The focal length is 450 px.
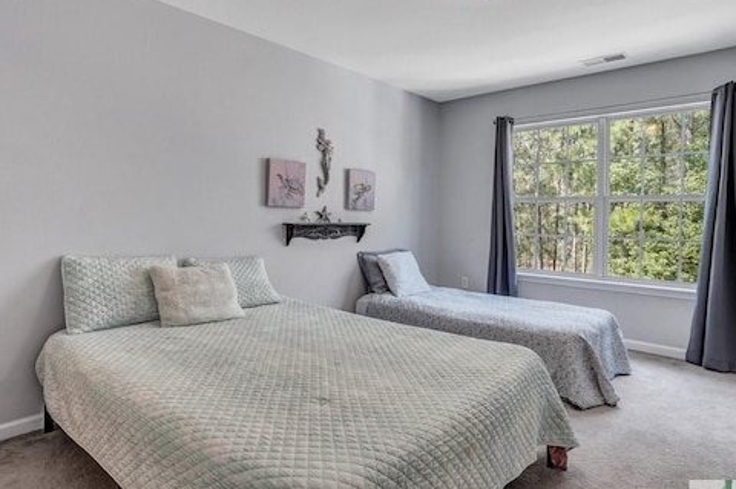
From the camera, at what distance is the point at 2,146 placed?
82.6 inches

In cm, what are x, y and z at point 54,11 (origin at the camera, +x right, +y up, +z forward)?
(-161, 120, 220)

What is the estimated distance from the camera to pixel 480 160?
4.63 m

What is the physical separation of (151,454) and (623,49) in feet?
12.6

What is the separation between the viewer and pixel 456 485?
1.32 meters

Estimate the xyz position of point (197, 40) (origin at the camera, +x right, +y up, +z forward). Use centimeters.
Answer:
(-109, 130, 276)

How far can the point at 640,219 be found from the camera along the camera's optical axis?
12.8ft

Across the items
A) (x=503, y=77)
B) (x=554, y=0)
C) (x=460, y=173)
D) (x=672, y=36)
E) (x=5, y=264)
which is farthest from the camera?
(x=460, y=173)

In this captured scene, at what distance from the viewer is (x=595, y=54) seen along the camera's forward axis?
343 centimetres

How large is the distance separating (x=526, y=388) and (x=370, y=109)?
2932mm

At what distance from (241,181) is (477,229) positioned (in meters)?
2.60

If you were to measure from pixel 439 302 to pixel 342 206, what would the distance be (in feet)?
3.72

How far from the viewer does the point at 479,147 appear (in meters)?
4.64

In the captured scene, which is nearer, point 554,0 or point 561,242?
point 554,0

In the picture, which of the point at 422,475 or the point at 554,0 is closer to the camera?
the point at 422,475

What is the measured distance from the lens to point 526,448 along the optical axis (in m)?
1.76

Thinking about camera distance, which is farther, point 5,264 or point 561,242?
point 561,242

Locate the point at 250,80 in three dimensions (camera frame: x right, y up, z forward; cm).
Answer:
(-83, 116, 308)

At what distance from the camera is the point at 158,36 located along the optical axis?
258cm

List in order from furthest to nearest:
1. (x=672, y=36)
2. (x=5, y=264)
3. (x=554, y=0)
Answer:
(x=672, y=36) → (x=554, y=0) → (x=5, y=264)

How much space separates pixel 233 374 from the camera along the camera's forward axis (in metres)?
1.68

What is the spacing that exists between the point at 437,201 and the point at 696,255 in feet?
7.63

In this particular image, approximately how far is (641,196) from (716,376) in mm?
1460
